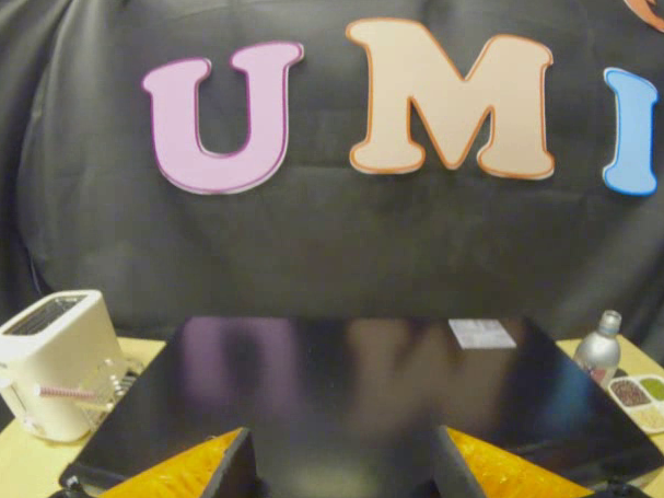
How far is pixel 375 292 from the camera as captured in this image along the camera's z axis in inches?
23.86

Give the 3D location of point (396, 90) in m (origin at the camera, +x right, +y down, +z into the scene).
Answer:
(0.094, -0.284, 0.498)

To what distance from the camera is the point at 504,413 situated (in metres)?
0.16

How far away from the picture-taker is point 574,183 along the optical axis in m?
0.52

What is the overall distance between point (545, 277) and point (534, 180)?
0.21 meters

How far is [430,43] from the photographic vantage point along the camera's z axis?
0.47m

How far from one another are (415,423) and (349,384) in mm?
50

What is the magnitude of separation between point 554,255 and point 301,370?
0.55 metres

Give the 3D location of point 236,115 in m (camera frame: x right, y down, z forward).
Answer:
(-0.154, -0.252, 0.532)

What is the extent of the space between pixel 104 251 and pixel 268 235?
13.47 inches

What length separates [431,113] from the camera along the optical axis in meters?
0.51

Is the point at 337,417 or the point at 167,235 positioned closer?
the point at 337,417

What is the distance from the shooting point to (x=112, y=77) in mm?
514

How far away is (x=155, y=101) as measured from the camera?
528 mm

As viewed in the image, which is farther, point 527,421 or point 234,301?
point 234,301

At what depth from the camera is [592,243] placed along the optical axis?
54.8cm

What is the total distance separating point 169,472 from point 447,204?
0.55 metres

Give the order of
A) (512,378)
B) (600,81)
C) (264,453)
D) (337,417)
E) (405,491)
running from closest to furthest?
1. (405,491)
2. (264,453)
3. (337,417)
4. (512,378)
5. (600,81)

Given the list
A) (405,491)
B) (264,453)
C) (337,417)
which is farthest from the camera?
(337,417)

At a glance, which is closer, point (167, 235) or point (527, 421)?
point (527, 421)

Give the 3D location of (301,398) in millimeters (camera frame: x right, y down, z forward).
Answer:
(-18, 94, 182)

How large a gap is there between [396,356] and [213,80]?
0.56 metres

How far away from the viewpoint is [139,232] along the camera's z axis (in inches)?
23.34
